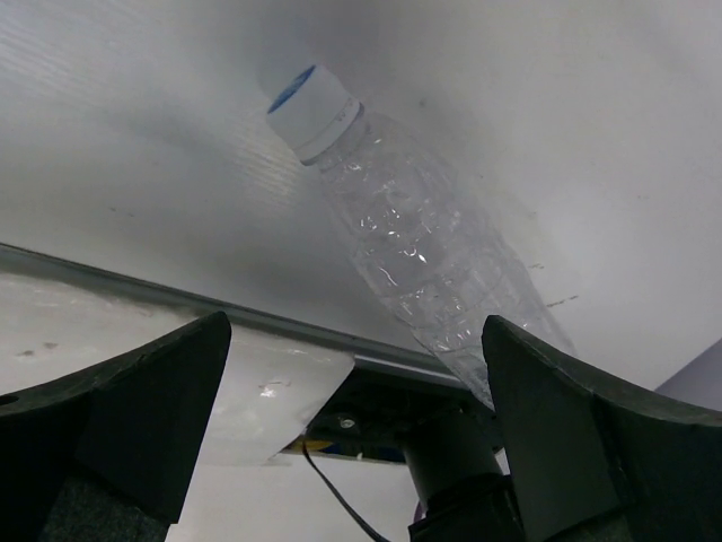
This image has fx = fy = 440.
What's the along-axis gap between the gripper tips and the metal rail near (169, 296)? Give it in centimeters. About 5.0 centimetres
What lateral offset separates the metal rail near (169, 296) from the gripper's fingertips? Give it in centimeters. 9.6 centimetres to the left
